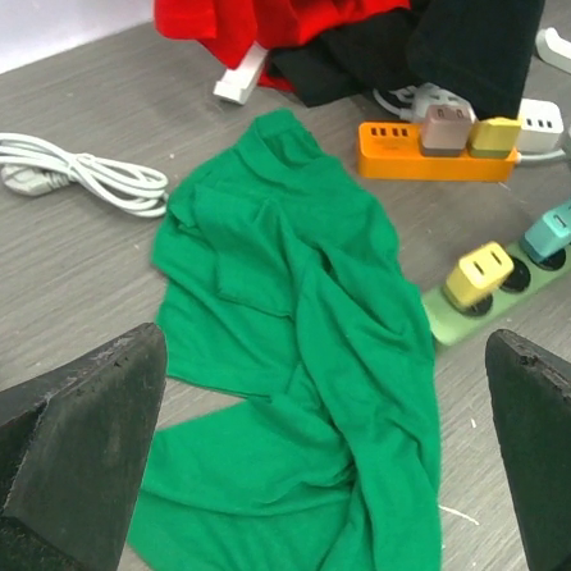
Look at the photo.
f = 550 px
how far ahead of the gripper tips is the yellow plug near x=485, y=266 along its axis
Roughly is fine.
182 millimetres.

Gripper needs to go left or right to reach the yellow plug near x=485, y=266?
Right.

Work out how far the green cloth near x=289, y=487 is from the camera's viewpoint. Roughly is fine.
380 millimetres.

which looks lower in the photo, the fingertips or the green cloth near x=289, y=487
The green cloth near x=289, y=487.

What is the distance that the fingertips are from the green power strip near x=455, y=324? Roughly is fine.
312 millimetres.

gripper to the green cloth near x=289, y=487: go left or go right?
Left.

